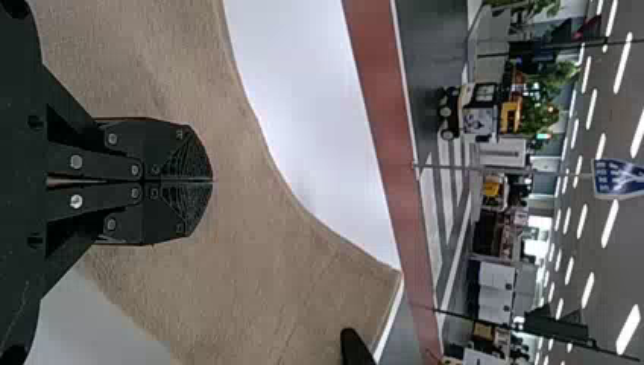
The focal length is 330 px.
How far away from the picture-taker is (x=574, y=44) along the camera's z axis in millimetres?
5305

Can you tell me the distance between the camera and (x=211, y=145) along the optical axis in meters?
0.277

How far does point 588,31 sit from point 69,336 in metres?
7.027

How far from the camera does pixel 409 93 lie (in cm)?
333.0

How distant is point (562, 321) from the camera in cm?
430.9

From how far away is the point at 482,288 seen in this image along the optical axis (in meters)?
8.350

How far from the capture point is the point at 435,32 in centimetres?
402.6

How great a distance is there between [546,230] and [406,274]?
8.241m

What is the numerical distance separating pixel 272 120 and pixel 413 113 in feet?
11.162

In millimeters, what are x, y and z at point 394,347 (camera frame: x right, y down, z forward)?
(787, 1819, 3581)

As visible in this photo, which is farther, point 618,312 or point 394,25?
point 618,312

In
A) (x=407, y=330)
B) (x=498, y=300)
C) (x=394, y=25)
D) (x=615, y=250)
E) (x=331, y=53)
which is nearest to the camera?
(x=331, y=53)

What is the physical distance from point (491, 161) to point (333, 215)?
7.669 metres

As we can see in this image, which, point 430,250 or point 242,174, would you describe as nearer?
point 242,174

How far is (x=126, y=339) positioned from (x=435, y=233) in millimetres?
5023

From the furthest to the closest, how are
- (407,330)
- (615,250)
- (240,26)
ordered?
(615,250) > (407,330) > (240,26)

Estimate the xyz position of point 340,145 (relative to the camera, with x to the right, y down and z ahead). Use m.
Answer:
(0.027, -0.051, 0.470)

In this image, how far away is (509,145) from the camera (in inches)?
272.05

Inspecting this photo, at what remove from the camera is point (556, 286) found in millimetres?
9068

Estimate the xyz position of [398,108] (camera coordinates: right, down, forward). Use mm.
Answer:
(719, -681, 3094)

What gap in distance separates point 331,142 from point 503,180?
8.990 meters

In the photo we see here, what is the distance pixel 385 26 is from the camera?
104.37 inches

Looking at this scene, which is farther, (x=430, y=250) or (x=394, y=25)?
(x=430, y=250)
